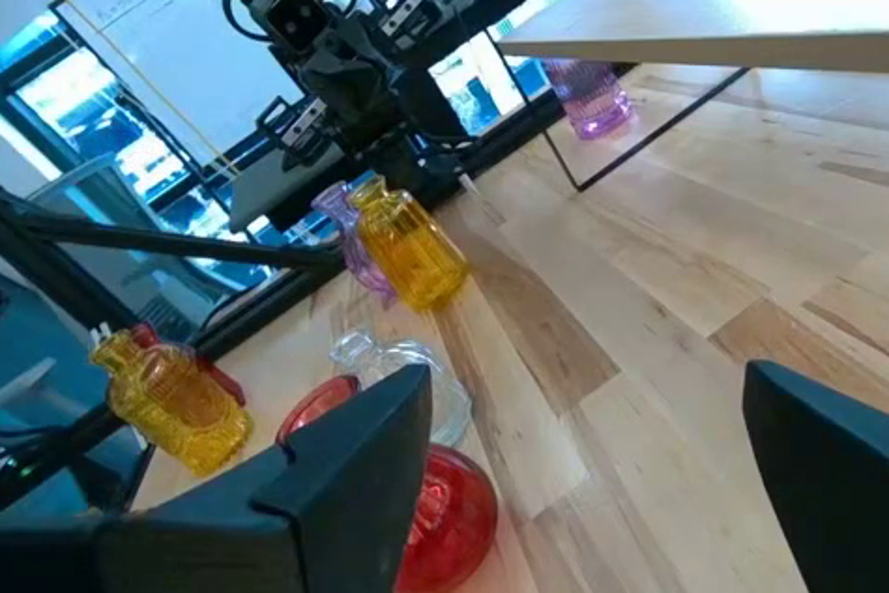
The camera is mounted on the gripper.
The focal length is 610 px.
Input: Would the red vase at 453,526 survive a crop that discards everything to the right of the gripper?
Output: yes
Input: Suppose the gripper grabbed at its current spot and missed the red vase at 453,526; from the camera's view, was the miss to the left or right of the red vase at 453,526?
Output: right
